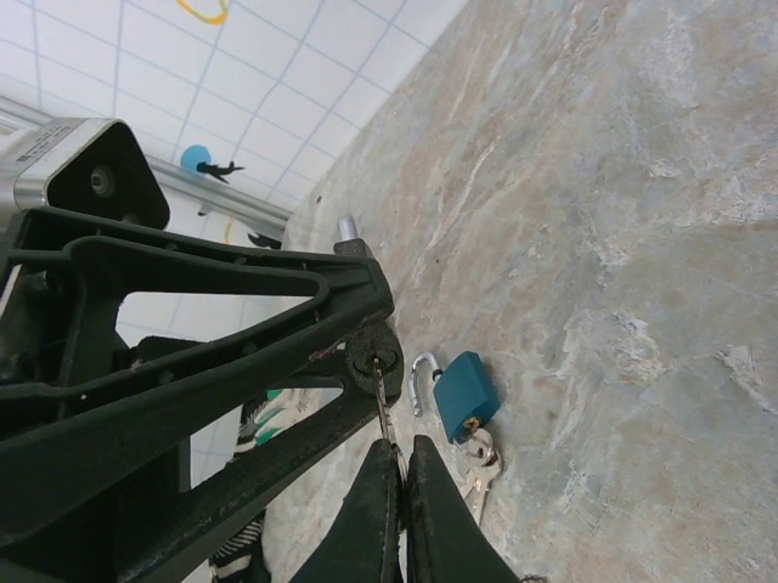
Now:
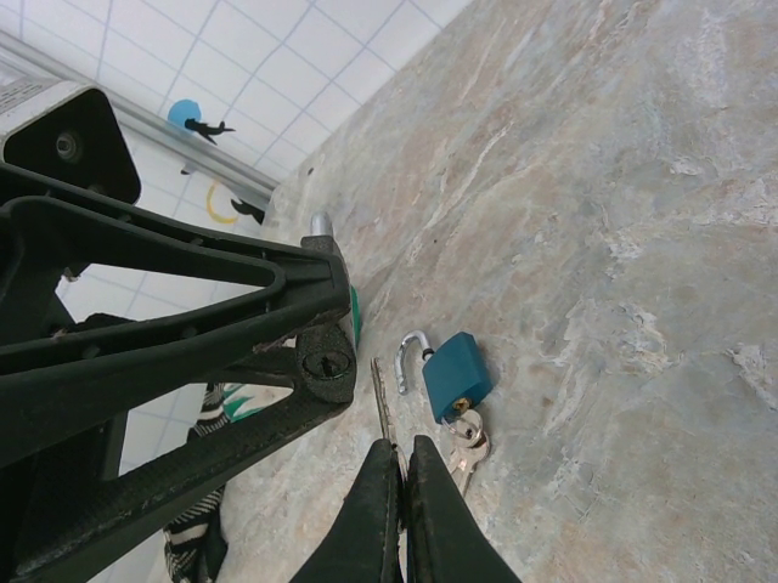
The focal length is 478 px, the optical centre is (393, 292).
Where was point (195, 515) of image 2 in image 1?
[237, 547]
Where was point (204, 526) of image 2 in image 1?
[248, 558]
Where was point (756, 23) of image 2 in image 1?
[718, 20]
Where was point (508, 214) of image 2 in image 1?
[502, 229]
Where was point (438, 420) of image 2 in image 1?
[450, 440]
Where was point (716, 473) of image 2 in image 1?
[716, 478]
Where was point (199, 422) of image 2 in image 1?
[236, 454]
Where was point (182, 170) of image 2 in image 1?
[199, 212]
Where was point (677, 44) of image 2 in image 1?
[646, 46]
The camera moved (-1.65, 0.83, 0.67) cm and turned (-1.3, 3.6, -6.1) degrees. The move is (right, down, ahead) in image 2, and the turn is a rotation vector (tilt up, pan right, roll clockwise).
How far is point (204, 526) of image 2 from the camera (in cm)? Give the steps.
Match in image 1: (248, 558)
Lens distortion: small
Corrected for the turn = (248, 558) rotated by (1.3, -3.6, 6.1) degrees = (189, 531)
Shift in x = 189 - 204 = -15 px
Pixels from centre = 189 - 393 = -204 px
Depth = (focal length * move right - pixels from centre * move ahead) / shift = (478 * (-1.65) - (-204) * 0.67) / (-15) = (-788.7 - (-136.68)) / (-15) = -652.02 / (-15) = 43.5 cm
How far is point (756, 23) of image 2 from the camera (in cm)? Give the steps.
Match in image 1: (718, 20)
Lens distortion: small
Corrected for the turn = (718, 20) rotated by (1.3, -3.6, 6.1) degrees = (706, 51)
Shift in x = 706 - 756 = -50 px
Pixels from centre = 706 - 393 = 313 px
Depth = (focal length * move right - pixels from centre * move ahead) / shift = (478 * (-1.65) - 313 * 0.67) / (-50) = (-788.7 - 209.71) / (-50) = -998.41 / (-50) = 20.0 cm
